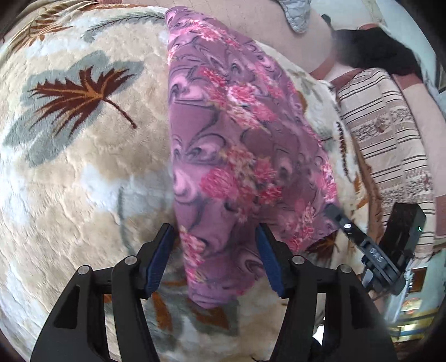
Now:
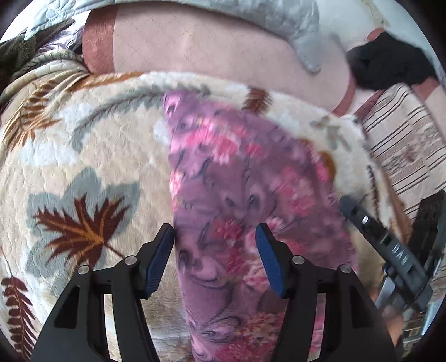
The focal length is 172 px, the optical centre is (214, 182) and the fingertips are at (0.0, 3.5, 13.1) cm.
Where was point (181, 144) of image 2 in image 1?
[176, 34]
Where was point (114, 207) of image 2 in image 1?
[119, 74]
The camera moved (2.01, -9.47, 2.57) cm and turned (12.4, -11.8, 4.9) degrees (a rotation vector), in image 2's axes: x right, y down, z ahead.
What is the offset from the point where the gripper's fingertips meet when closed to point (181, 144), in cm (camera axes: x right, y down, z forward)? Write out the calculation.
In image 1: (176, 34)
Lens distortion: too large to triangulate
Depth by eye ~ 15.3 cm
Right of the camera = (x - centre x) * depth / focal length = (181 - 214) * 15.3 / 172 = -2.9 cm
Down from the camera = (y - centre y) * depth / focal length = (144 - 182) * 15.3 / 172 = -3.4 cm
Offset = (right, down, depth) - fingertips = (-2.9, -3.4, 15.3) - (0.0, 3.5, 13.1) = (-2.9, -6.9, 2.2) cm
Is that point where the fingertips would close? no
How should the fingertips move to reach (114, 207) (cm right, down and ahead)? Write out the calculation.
In image 1: (119, 74)
Lens distortion: too large to triangulate
Depth by eye ~ 14.2 cm
Right of the camera ~ -9.4 cm
Down from the camera ~ 2.4 cm
Offset = (right, down, depth) - fingertips = (-9.4, 2.4, 14.2) - (0.0, 3.5, 13.1) = (-9.4, -1.1, 1.1) cm
Is that point where the fingertips would close? no
